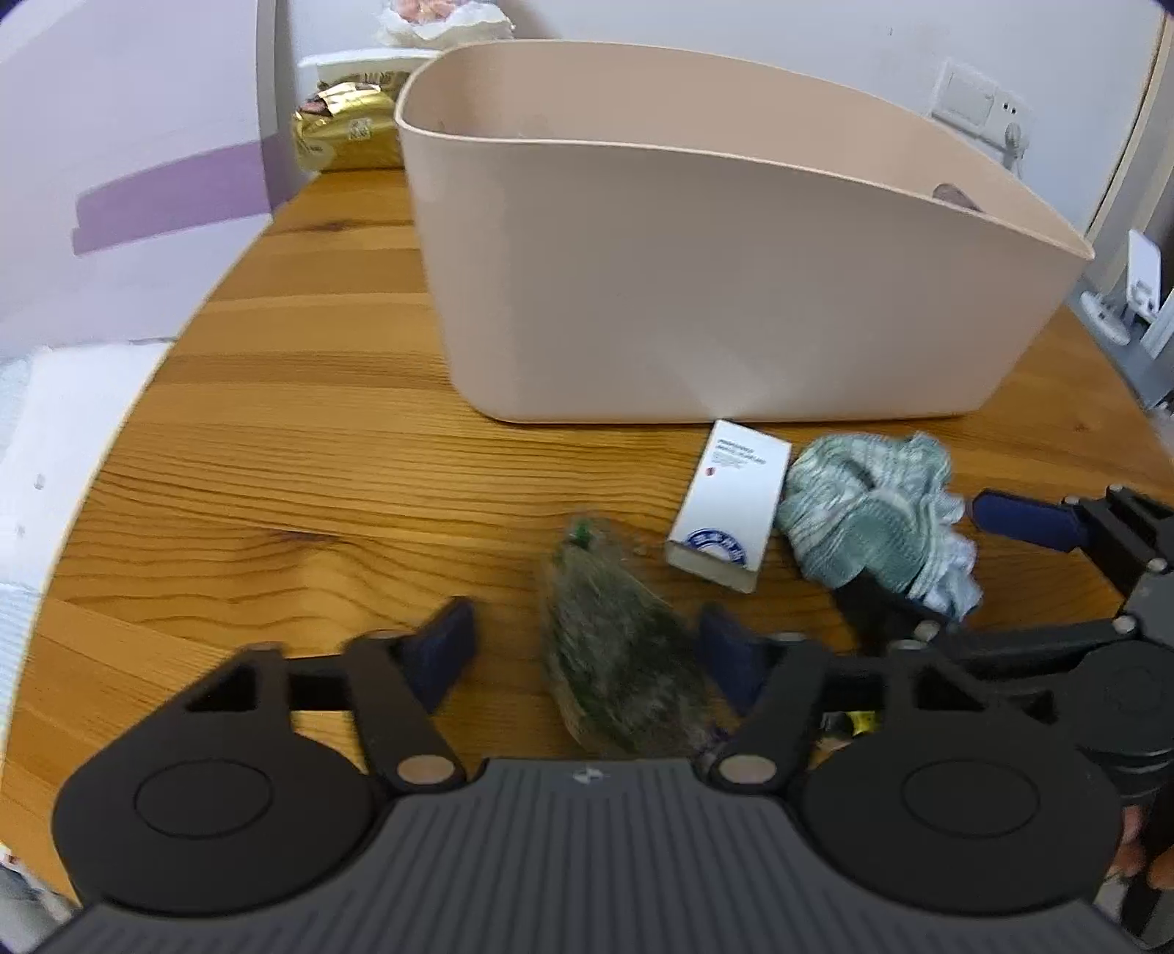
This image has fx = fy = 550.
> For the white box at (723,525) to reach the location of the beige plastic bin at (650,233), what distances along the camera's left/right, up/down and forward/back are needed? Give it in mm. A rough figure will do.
28 mm left / 80 mm up / 41 mm back
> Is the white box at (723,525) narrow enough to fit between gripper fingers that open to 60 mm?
Yes
